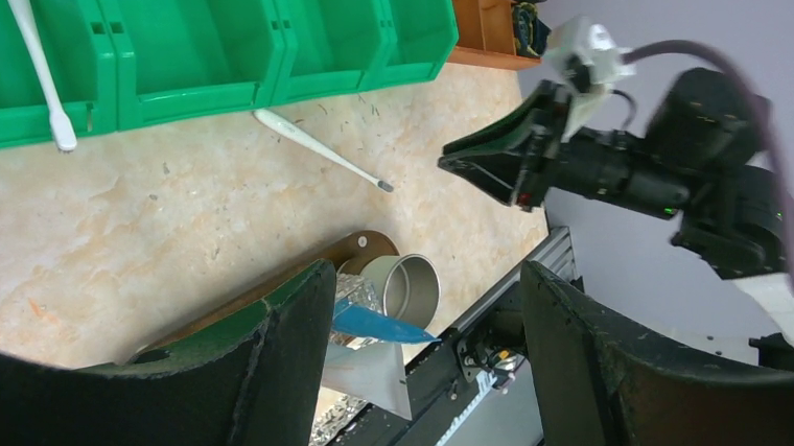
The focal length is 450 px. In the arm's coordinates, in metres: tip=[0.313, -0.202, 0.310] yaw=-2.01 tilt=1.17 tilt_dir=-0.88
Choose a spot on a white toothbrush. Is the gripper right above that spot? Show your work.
White toothbrush: at (23, 18)
Where the gripper would land: (155, 266)
Error right in the image ≈ -0.095 m
Error up in the image ≈ 0.151 m
Image right, in the arm's axes = (cos(yaw), sin(yaw)) = (cos(-2.01), sin(-2.01)) = (-0.425, -0.905)
Image up, in the arm's axes = (-sin(yaw), cos(yaw)) = (0.905, -0.425)
Move = error right × image right + error up × image up = -0.095 × (-0.425, -0.905) + 0.151 × (0.905, -0.425) = (0.177, 0.022) m
New position = tip + move = (0.313, -0.202) + (0.177, 0.022) = (0.490, -0.180) m
Distance to move = √(0.177² + 0.022²) = 0.178 m
Lined up (within 0.02 m)? 0.178 ≥ 0.02, so no
